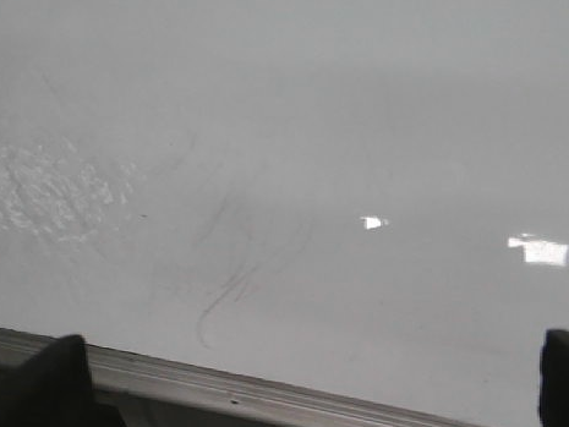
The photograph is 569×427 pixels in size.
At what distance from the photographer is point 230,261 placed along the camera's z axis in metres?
0.286

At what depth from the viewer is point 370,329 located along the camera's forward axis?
0.272 m

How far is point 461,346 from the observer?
0.262 m

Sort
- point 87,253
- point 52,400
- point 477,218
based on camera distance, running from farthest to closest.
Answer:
point 87,253
point 477,218
point 52,400

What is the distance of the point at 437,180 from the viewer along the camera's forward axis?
0.260 m

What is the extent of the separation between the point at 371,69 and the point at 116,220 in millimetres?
143

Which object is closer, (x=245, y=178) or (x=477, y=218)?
(x=477, y=218)

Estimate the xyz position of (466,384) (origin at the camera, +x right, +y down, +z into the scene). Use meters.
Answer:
(0.081, 0.076, 0.262)

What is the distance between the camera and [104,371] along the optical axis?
304mm

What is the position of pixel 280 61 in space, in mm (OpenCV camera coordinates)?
(-2, -69, 274)

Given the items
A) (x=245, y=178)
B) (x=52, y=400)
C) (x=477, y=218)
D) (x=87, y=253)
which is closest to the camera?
(x=52, y=400)

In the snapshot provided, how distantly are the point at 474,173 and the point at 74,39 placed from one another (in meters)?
0.200

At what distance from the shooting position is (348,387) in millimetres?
276

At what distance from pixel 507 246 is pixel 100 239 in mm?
193

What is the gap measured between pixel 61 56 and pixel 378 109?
157 millimetres

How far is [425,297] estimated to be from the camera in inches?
10.41

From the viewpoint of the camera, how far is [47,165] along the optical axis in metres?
0.308

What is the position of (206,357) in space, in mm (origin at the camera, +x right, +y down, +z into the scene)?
(-38, 70, 293)

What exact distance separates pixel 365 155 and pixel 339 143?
0.043 ft

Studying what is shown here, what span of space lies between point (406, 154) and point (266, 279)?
87 mm

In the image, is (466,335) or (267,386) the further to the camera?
(267,386)

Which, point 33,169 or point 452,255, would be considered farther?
point 33,169

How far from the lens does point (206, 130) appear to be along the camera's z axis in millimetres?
285
